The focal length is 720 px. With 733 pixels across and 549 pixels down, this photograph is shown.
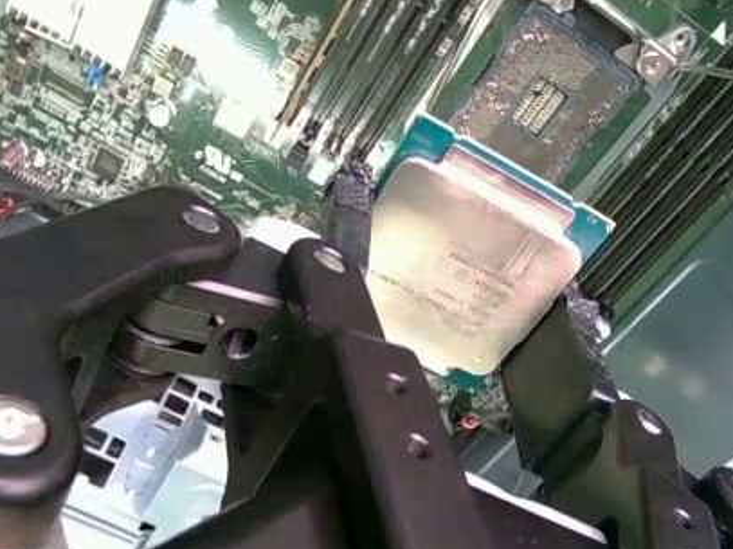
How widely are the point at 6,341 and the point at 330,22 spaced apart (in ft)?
0.71

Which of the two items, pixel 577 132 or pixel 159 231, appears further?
pixel 577 132

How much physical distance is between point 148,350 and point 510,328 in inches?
3.15

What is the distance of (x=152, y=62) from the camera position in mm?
276

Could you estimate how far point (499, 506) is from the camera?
0.280 feet

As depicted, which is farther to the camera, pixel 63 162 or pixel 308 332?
pixel 63 162

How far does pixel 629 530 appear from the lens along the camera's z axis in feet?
0.29

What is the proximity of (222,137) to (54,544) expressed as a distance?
0.24m

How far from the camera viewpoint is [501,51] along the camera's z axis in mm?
260

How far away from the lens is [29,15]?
0.869ft

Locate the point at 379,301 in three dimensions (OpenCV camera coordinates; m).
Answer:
(0.003, 0.006, 0.150)

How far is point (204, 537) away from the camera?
6.4cm

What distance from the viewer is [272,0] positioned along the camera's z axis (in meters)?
0.26

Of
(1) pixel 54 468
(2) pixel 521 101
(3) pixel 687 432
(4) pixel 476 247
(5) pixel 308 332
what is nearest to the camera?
(1) pixel 54 468

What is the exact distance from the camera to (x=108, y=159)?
0.30 metres

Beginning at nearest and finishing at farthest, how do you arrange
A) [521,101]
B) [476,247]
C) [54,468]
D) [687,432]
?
1. [54,468]
2. [476,247]
3. [687,432]
4. [521,101]

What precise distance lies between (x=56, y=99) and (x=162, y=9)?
5.8cm

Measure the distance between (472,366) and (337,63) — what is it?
15.0 centimetres

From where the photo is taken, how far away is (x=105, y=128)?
29.1 cm

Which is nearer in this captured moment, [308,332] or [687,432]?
[308,332]

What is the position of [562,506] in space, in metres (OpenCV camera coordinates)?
(0.032, 0.038, 0.113)

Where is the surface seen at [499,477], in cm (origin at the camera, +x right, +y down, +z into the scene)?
(6.5, 10.0, 34.2)

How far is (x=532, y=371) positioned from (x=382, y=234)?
42 millimetres
